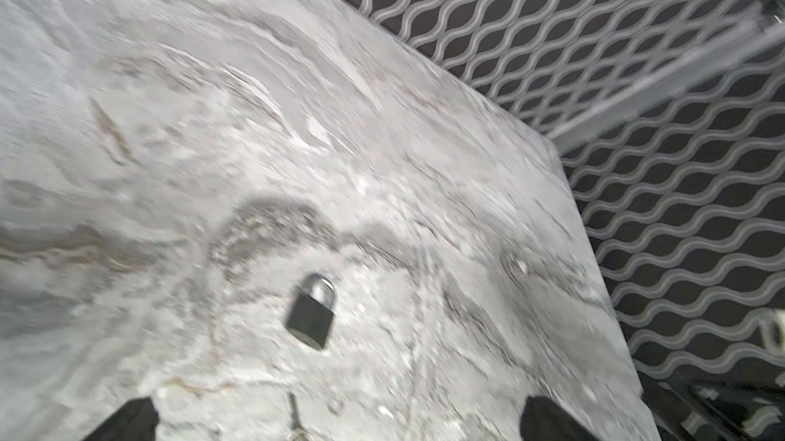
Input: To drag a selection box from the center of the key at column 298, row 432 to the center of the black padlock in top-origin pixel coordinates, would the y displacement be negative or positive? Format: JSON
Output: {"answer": "negative"}
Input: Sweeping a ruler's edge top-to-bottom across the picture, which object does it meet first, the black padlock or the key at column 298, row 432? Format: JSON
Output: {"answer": "the black padlock"}
